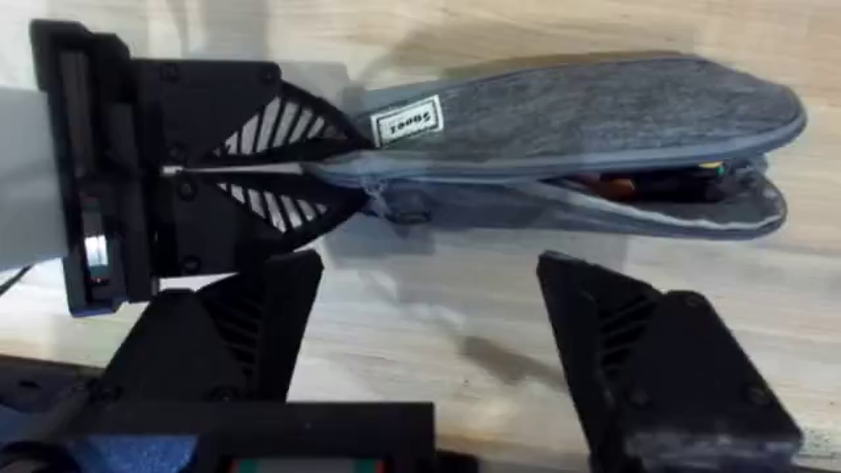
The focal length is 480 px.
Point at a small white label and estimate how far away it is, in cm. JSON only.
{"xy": [410, 120], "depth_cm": 24.2}
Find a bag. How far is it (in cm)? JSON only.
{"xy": [620, 145], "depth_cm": 19.2}
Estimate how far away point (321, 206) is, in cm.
22.1
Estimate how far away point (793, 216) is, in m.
0.287
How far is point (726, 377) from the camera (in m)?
0.110
